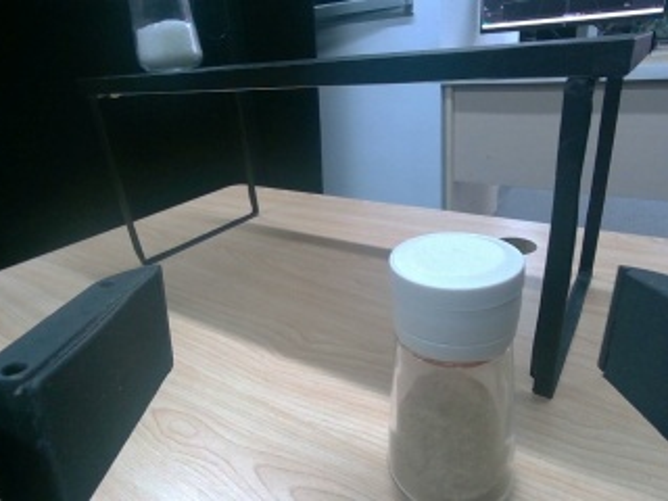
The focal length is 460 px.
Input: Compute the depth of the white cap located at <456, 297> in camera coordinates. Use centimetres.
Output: 22.0 cm
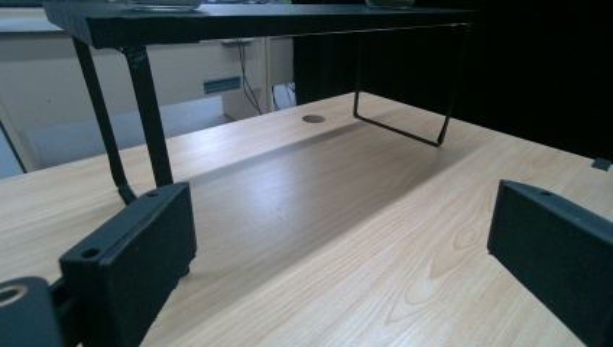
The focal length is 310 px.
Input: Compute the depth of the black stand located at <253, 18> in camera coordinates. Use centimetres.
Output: 27.3 cm
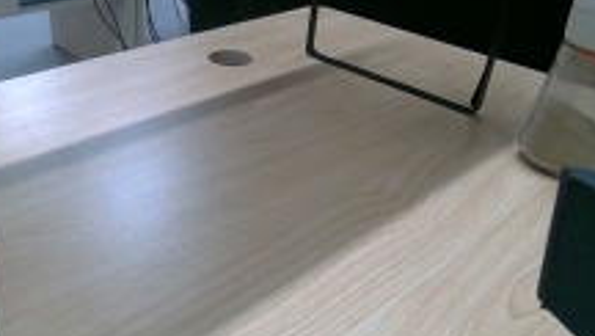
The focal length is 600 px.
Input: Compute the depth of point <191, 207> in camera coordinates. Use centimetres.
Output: 51.1 cm
